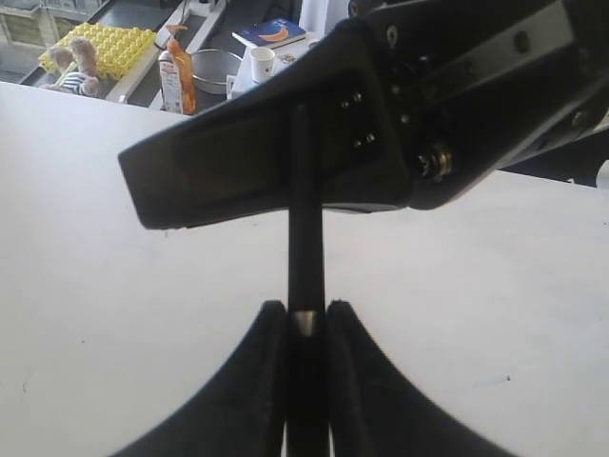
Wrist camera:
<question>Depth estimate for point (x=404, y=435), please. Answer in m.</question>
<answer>0.06 metres</answer>
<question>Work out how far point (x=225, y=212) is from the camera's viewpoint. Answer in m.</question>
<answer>0.15 metres</answer>
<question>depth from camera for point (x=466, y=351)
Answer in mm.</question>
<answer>321 millimetres</answer>
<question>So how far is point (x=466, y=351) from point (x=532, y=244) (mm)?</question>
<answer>127 millimetres</answer>
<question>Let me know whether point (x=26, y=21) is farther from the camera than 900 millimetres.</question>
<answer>yes</answer>
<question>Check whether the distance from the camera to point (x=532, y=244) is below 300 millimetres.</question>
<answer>no</answer>
